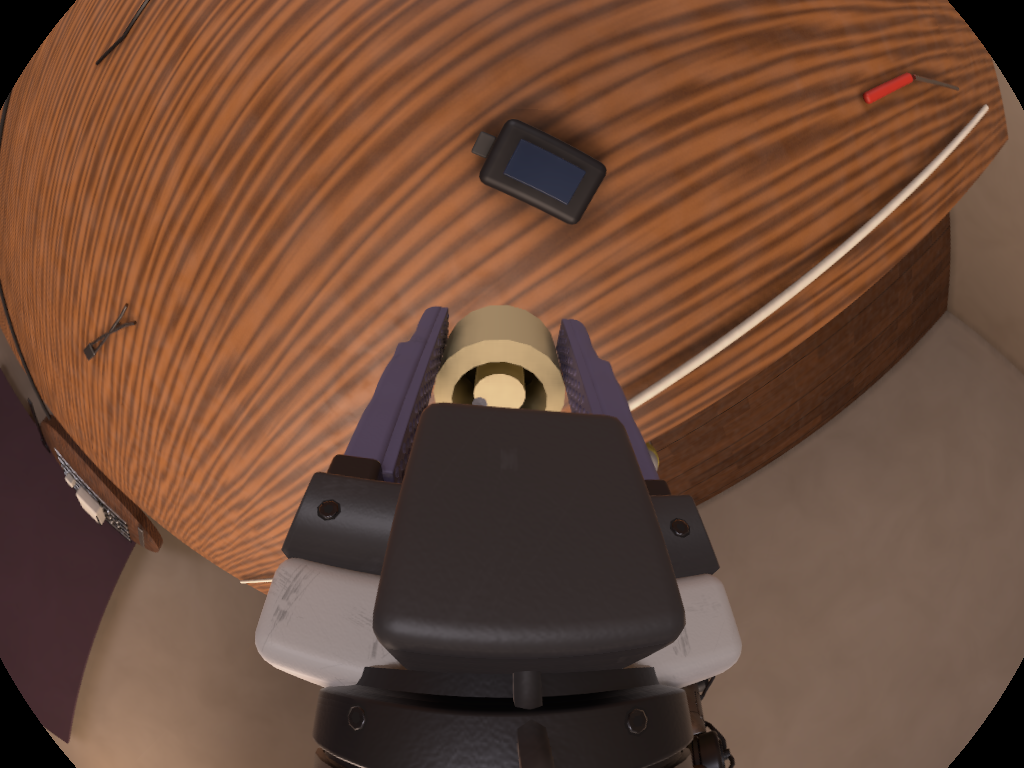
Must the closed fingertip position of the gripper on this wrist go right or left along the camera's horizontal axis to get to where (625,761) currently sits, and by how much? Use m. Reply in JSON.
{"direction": "right", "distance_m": 0.016}

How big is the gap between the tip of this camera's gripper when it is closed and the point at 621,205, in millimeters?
193

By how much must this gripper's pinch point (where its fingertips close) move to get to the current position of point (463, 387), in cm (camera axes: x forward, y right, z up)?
(0.2, -2.0, -2.9)

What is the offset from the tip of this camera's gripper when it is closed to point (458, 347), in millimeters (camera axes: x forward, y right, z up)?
(-29, -17, -12)

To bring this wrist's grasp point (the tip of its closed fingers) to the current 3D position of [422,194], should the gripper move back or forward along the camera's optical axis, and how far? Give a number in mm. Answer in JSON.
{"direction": "forward", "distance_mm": 96}

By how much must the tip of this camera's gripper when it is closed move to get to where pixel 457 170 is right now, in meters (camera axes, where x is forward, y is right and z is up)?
(0.085, -0.041, 0.151)

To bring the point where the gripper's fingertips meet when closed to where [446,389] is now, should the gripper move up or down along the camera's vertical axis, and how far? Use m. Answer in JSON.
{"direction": "down", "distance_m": 0.029}

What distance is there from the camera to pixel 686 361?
36.3 cm

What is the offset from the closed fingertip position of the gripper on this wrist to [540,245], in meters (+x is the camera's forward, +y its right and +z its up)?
(0.126, 0.029, 0.095)

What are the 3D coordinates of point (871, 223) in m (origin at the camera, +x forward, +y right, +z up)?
(0.227, 0.433, 0.193)

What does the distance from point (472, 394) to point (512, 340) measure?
51 millimetres

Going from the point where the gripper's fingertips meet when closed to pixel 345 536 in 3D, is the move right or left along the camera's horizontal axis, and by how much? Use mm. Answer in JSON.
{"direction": "left", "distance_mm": 25}

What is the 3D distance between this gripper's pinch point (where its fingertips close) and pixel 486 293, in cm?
16.3

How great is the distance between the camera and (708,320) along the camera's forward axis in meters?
0.333

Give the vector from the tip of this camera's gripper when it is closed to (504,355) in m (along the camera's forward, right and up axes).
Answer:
(-0.033, 0.001, -0.016)

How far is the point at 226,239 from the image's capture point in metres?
0.264

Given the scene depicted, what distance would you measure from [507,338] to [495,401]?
3.1 centimetres

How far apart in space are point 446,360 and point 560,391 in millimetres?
49

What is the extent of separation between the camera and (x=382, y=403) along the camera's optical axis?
9.7 centimetres

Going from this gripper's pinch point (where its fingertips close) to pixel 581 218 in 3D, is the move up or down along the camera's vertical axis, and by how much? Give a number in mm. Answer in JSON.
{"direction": "up", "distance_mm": 117}
